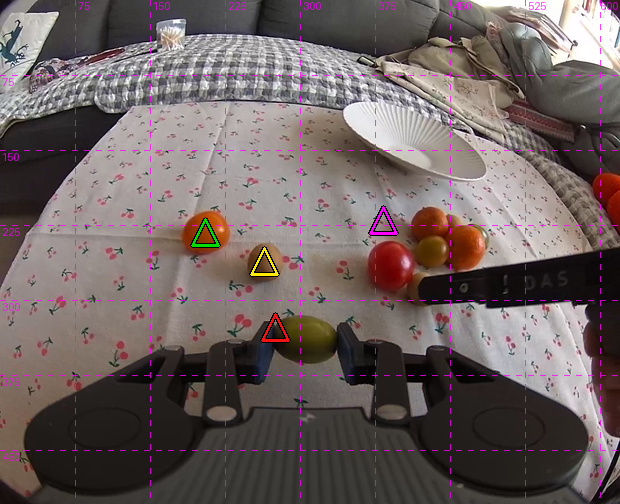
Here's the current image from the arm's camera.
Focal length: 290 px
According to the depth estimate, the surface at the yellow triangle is 0.20 m from the camera.
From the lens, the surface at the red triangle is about 0.14 m away.
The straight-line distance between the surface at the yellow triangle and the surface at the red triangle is 0.07 m.
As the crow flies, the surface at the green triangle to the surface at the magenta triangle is 0.17 m.
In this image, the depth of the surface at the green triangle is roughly 0.21 m.
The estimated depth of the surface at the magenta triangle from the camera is 0.27 m.
